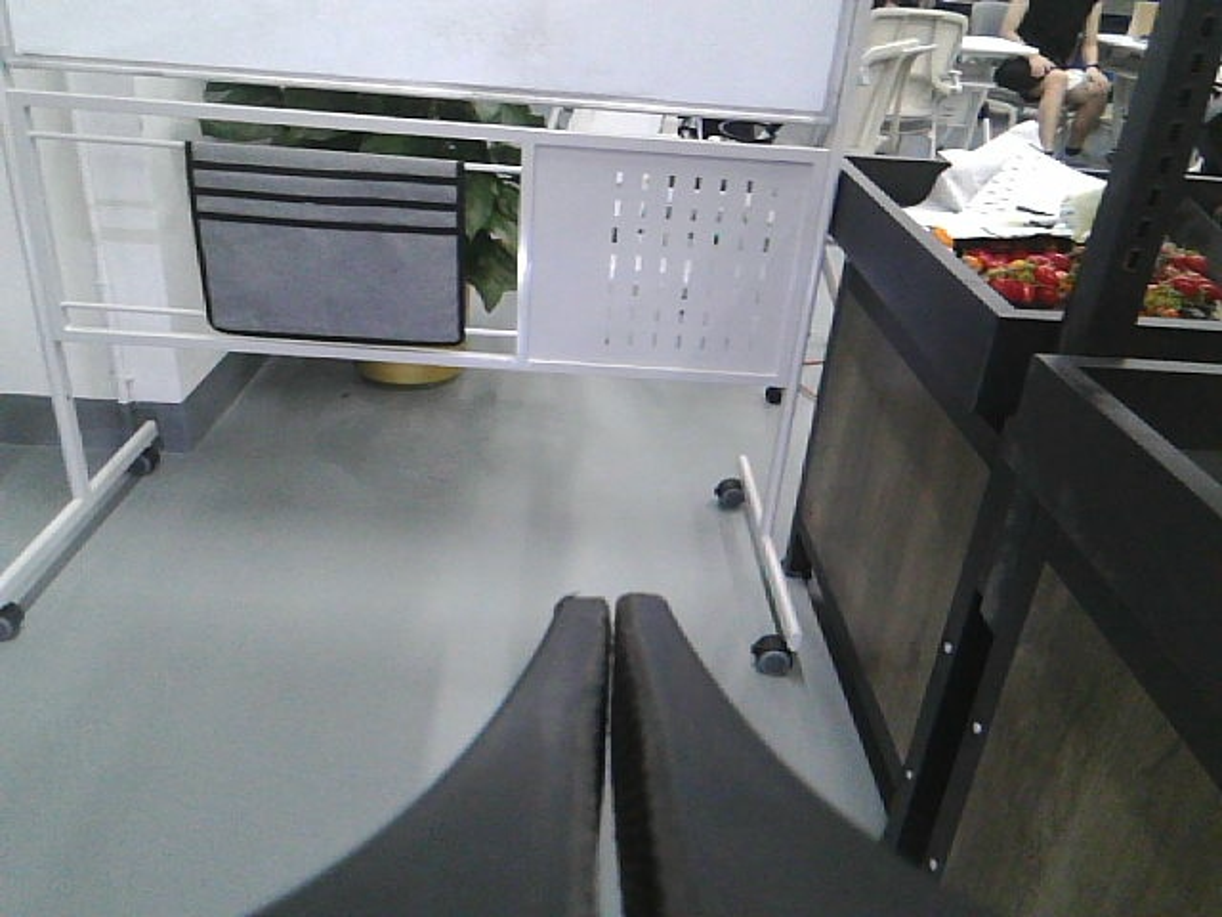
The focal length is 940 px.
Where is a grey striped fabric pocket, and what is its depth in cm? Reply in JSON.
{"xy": [329, 247], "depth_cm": 145.8}
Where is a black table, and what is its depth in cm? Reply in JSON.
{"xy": [898, 480], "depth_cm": 122.5}
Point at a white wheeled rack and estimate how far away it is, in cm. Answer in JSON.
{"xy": [678, 258], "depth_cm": 147.8}
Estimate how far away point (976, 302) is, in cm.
91.1
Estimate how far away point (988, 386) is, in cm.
89.4
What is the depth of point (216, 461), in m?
2.026
